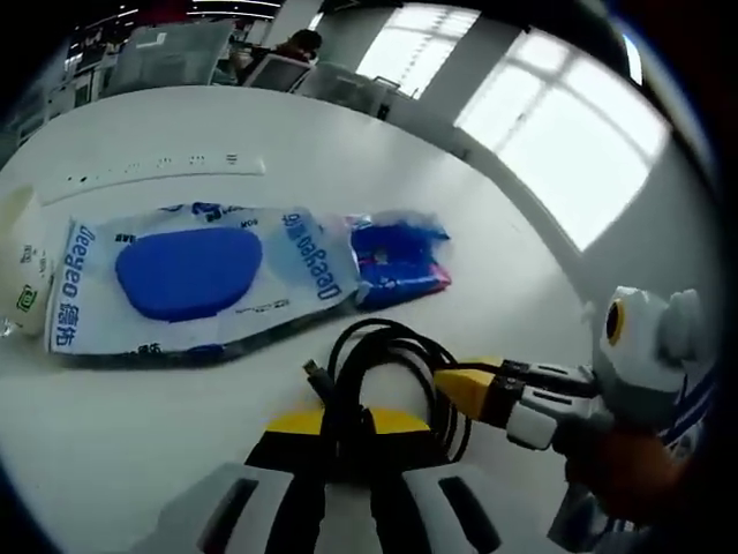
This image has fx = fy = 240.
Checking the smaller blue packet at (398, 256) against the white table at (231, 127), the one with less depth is the smaller blue packet.
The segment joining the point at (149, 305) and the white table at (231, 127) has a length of 33.5cm.
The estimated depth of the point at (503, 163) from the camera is 166.9cm.
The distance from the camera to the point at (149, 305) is 10.8cm.
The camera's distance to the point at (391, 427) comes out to 8.9cm.
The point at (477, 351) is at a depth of 22.1cm.
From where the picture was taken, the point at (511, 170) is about 163.6cm away.
